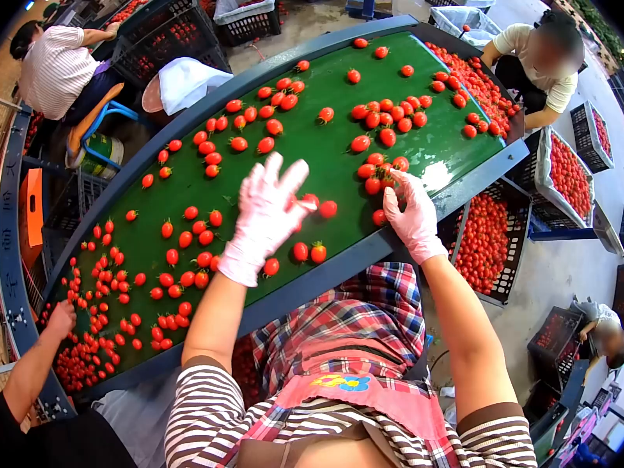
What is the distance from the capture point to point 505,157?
1.240 feet

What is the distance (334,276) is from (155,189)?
441mm

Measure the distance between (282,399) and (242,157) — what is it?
1.396 ft

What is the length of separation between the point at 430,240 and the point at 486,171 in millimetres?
230

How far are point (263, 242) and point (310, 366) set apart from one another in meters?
0.21

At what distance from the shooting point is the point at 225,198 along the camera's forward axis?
44.9 centimetres

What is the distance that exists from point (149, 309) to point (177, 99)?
0.75 metres

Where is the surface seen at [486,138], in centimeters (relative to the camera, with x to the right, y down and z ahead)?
(39.6, -22.2, 40.7)

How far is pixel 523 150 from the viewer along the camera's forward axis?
36.5 centimetres

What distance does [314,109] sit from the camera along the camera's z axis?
448mm

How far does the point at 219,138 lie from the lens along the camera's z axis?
1.514 feet

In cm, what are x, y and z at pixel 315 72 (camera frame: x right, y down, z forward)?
(0.7, -36.1, 44.6)

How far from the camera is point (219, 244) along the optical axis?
44.3cm

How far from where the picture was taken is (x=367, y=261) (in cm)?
39.0

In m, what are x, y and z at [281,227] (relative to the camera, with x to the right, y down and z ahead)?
(-0.045, -0.010, 0.358)

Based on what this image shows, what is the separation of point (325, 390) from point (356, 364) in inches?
5.20

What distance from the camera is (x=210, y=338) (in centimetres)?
29.5

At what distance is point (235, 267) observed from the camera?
0.33 m
